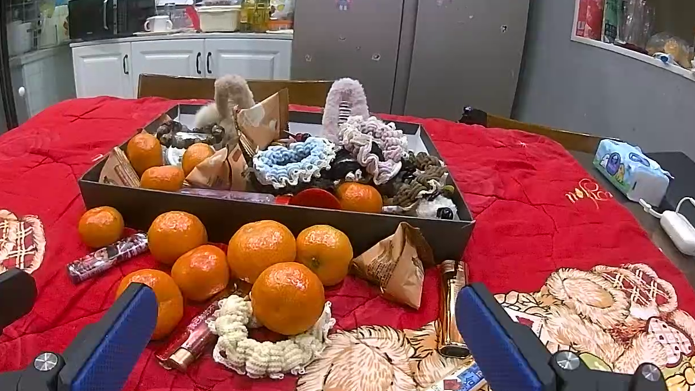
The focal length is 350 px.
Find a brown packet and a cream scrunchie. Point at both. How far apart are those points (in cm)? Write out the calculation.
Brown packet: at (394, 263), depth: about 20.6 cm
Cream scrunchie: at (247, 356), depth: about 16.0 cm
Gap in the image plane: about 9.1 cm
Depth gap = 20.6 - 16.0 = 4.6 cm
Total distance = sqrt(gap in the image plane^2 + depth gap^2) = sqrt(9.1^2 + 4.6^2) = 10.2 cm
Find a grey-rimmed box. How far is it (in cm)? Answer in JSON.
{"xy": [139, 205], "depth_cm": 25.0}
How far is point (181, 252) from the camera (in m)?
0.218
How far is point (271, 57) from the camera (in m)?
1.623
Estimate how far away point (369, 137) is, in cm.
27.4
